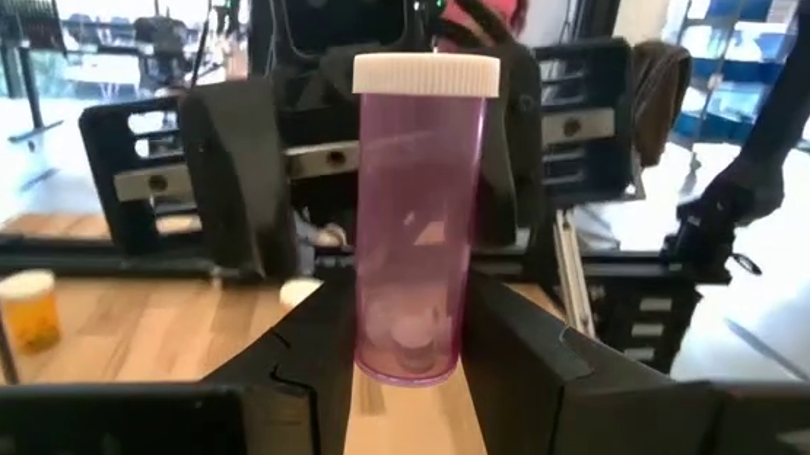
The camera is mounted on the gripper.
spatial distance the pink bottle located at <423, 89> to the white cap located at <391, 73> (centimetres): 0.6
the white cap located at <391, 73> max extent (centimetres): 2.6
